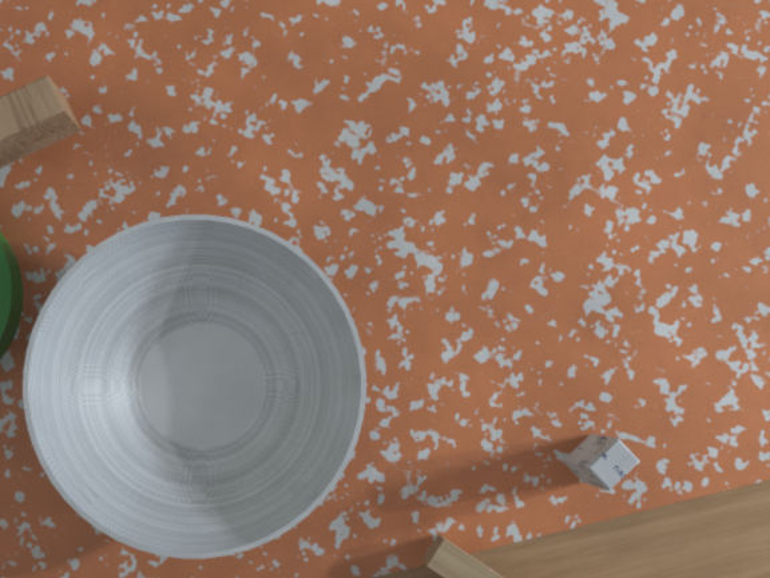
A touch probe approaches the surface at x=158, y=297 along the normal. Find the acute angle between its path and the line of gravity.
about 40°
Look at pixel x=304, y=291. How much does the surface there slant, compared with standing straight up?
about 39°
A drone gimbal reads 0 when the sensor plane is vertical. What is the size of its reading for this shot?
about 84°
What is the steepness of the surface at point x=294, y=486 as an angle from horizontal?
about 50°
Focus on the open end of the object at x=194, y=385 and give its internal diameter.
about 137 mm
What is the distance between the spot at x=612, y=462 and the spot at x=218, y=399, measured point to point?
about 172 mm
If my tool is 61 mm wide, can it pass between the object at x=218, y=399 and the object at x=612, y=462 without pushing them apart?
yes
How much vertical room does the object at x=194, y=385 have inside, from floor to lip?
about 44 mm
